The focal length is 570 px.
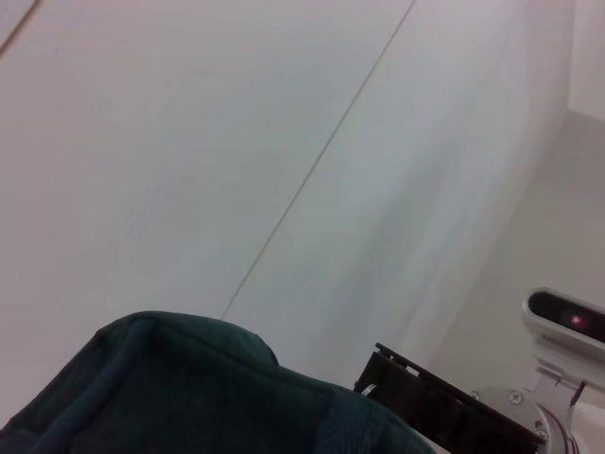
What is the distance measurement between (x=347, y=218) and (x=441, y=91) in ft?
0.769

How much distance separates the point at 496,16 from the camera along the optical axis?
2.777 ft

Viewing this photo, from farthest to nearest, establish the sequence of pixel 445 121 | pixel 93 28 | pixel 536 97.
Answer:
pixel 536 97 → pixel 445 121 → pixel 93 28

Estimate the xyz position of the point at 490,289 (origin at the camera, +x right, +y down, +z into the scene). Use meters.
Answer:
(0.477, 0.150, 1.424)

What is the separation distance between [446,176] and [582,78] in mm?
648

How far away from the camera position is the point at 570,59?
125.4 centimetres

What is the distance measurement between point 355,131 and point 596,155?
1.035 meters

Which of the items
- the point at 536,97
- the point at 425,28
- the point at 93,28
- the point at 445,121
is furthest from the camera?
the point at 536,97

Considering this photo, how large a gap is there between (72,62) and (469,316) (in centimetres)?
123.6

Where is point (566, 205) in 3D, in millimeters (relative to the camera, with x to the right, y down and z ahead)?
(666, -58, 1432)

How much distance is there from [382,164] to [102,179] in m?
0.422

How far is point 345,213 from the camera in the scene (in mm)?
728

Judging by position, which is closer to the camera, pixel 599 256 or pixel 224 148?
pixel 224 148

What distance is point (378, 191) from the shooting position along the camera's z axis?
775mm

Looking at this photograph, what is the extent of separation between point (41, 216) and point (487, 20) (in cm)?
68.3

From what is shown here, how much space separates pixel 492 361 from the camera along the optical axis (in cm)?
137.6

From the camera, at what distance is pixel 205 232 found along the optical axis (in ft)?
1.734

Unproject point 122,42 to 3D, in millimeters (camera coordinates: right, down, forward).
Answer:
(-115, -124, 386)

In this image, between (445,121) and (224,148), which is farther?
(445,121)

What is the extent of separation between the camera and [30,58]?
1.128 feet

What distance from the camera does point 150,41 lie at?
1.319ft

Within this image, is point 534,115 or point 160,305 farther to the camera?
point 534,115

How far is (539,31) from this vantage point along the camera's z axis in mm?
1016
